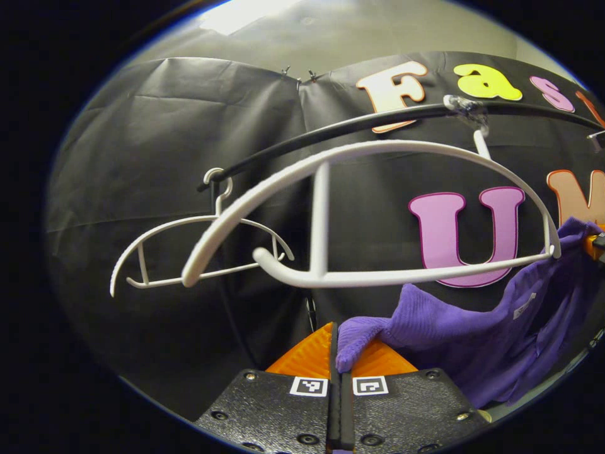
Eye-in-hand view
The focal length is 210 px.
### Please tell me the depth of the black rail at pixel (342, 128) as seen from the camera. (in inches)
7.3 in or so.

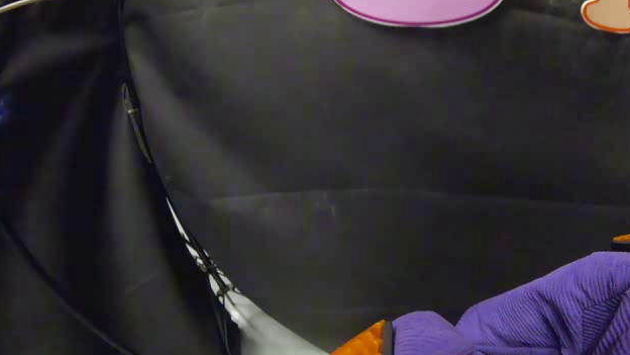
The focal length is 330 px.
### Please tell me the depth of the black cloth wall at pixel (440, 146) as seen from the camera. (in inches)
16.9 in or so.

